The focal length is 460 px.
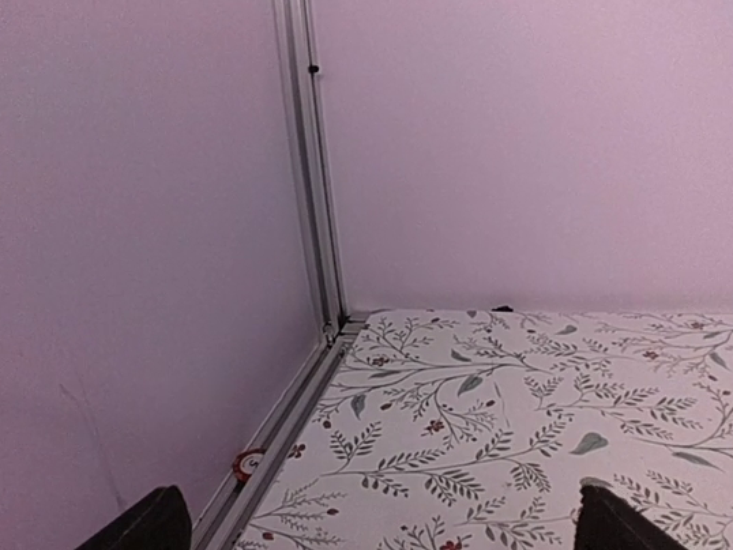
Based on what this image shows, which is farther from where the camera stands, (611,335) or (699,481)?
(611,335)

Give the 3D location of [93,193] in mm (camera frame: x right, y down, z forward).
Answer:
(-155, -47, 231)

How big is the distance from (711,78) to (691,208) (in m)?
0.144

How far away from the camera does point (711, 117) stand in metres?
0.373

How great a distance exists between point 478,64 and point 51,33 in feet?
1.246

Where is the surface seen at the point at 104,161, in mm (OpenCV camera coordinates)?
(-154, -67, 238)

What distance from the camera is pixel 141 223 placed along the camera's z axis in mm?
272

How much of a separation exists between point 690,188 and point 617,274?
12.7 cm

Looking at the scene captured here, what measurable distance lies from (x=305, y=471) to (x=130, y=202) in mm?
217

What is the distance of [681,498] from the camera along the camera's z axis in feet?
0.743

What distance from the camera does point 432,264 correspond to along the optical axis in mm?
523

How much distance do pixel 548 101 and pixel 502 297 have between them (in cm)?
22.3

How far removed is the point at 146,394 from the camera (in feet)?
0.899

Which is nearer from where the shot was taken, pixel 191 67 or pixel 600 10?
pixel 191 67

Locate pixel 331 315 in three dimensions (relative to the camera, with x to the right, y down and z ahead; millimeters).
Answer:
(-42, 49, 561)

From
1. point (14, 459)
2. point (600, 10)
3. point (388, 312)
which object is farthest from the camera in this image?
point (388, 312)

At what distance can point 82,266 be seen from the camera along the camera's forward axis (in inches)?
8.89

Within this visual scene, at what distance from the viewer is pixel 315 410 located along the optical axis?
1.256ft

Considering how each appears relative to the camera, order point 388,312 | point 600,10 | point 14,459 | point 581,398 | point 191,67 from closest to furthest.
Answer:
point 14,459
point 191,67
point 581,398
point 600,10
point 388,312

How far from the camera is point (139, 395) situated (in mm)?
267

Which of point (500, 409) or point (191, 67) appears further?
point (500, 409)

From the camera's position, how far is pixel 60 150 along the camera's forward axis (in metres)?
0.205

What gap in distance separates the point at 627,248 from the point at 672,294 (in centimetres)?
8.3
